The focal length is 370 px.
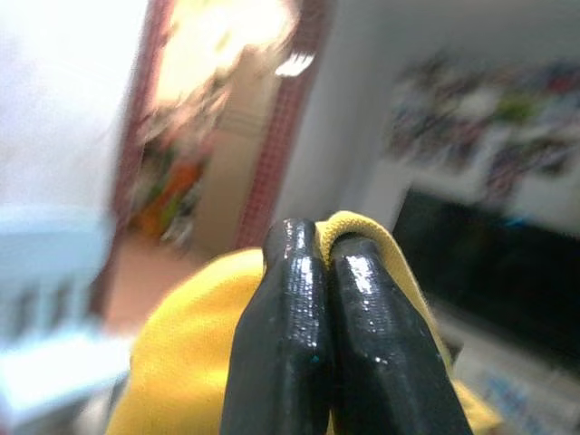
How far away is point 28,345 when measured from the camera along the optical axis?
3.148 feet

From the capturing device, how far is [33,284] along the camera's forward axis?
0.94 meters

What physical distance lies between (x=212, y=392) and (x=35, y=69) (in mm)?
1053

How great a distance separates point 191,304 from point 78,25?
1.07 m

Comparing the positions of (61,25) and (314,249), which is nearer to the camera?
(314,249)

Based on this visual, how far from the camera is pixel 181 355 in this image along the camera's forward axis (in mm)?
98

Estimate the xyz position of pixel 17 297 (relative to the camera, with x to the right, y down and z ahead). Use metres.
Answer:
(-0.678, 0.203, 0.915)

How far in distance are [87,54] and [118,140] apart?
0.774 ft

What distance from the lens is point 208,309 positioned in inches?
4.16

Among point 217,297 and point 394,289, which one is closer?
point 394,289

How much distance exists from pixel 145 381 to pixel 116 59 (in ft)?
3.66

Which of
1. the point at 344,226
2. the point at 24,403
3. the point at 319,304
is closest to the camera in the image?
the point at 319,304

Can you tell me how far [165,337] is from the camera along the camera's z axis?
103mm

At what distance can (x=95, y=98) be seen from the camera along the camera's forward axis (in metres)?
0.99

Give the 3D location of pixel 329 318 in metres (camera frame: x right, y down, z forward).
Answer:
(0.007, 0.019, 0.067)

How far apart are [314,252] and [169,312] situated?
0.187 ft

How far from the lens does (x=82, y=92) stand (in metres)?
0.96

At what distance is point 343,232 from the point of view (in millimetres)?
87

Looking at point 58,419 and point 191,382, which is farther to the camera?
point 58,419

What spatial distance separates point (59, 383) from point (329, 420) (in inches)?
41.96

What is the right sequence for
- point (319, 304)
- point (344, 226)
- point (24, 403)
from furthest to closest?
point (24, 403)
point (344, 226)
point (319, 304)

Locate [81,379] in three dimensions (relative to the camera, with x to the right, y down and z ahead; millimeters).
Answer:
(-521, 406, 914)

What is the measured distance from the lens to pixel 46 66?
0.89 metres
